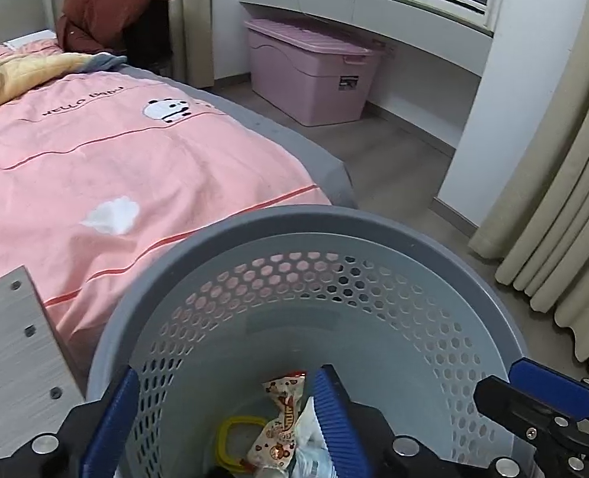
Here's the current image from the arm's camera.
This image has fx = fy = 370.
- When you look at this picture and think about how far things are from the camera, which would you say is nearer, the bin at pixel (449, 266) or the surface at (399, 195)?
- The bin at pixel (449, 266)
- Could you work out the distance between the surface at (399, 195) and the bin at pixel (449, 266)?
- 128.9 centimetres
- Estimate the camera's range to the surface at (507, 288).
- 117.3 centimetres
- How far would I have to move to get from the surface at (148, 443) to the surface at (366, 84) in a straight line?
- 193.8 centimetres
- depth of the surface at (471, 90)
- 160.0 centimetres
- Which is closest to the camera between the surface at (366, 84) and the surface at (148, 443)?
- The surface at (148, 443)
